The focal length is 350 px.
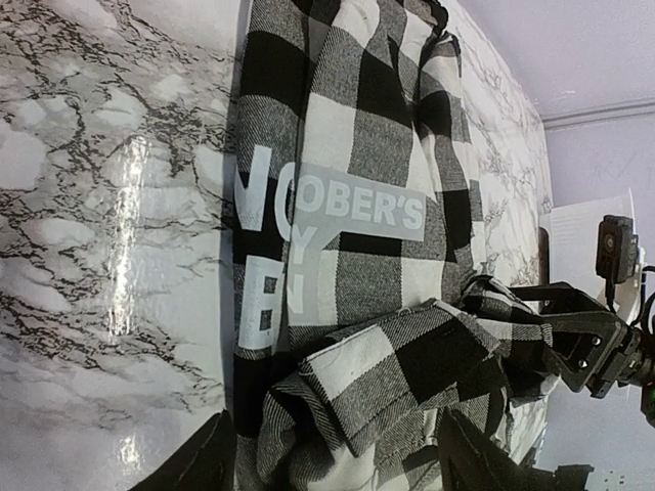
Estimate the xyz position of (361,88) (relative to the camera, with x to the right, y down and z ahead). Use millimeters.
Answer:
(14, -83, 161)

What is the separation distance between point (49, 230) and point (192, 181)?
6.0 centimetres

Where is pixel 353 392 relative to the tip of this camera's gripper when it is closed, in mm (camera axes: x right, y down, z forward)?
(7, 0, 32)

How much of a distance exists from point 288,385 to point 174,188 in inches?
3.41

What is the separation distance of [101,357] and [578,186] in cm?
88.0

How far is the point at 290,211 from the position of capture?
147 mm

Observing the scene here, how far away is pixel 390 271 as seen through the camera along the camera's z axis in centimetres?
17.5

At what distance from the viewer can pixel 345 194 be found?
15.9cm

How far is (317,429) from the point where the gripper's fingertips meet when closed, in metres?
0.030

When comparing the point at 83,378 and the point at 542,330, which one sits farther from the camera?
the point at 542,330

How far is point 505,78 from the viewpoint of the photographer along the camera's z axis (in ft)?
1.517

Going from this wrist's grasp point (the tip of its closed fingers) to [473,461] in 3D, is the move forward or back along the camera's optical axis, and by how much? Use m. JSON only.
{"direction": "back", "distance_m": 0.027}

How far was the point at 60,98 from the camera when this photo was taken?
90 mm

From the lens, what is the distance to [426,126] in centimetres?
21.7

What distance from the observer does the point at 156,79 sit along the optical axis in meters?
0.116

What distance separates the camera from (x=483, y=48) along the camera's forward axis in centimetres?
40.2

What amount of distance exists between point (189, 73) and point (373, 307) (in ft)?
0.454

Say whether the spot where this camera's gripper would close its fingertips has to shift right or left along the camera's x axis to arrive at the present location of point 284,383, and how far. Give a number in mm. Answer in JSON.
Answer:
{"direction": "left", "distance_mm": 19}

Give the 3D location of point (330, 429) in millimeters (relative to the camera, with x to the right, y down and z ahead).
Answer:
(-1, 64, 114)

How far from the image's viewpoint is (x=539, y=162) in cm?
57.4

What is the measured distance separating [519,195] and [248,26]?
1.401 feet

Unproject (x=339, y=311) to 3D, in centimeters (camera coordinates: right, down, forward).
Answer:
(0.2, 2.7, 15.8)

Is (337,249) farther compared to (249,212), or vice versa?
(337,249)

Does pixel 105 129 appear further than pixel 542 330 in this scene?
No

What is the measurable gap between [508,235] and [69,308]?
42.5cm
